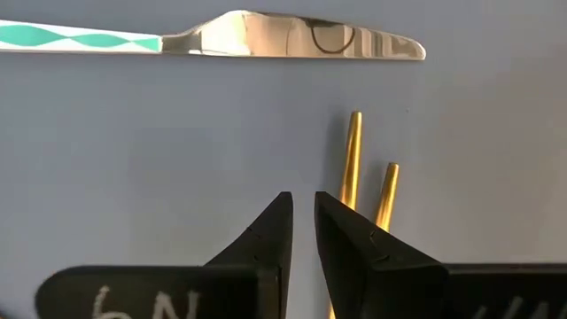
### The knife near (292, 37) - up or down from the tool axis in the wrist image?
up

### How far in front of the end effector tip, along its axis, is the knife near (292, 37) (cm)? No need to be exact.
3

